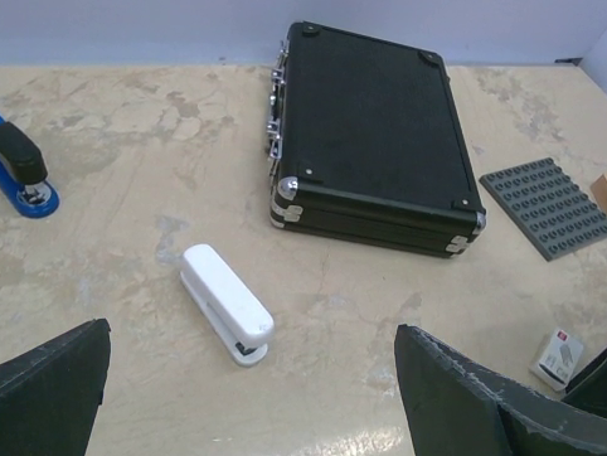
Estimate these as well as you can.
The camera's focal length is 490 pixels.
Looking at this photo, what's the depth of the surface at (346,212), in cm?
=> 46.4 cm
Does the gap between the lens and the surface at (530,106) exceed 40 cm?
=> yes
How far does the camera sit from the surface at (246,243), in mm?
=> 469 mm
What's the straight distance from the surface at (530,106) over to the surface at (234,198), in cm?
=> 50.7 cm
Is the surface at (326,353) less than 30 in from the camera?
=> yes
